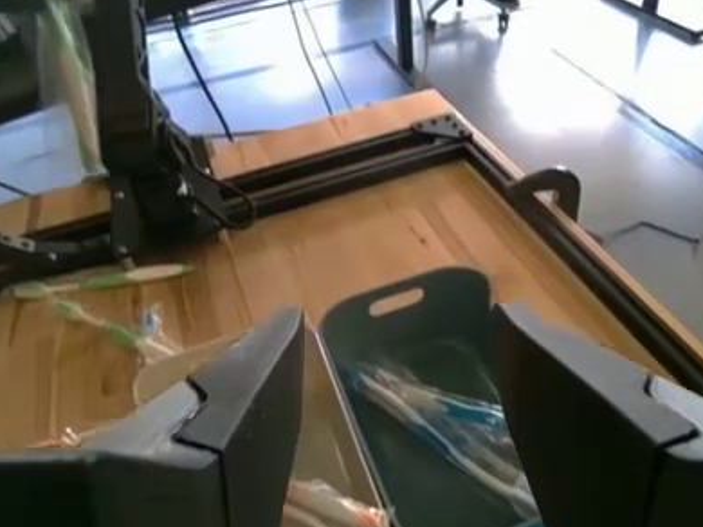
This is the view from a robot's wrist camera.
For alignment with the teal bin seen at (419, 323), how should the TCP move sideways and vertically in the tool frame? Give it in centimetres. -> Roughly 4.5 cm right and 19.7 cm down.
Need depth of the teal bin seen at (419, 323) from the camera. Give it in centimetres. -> Looks like 49.2 cm.
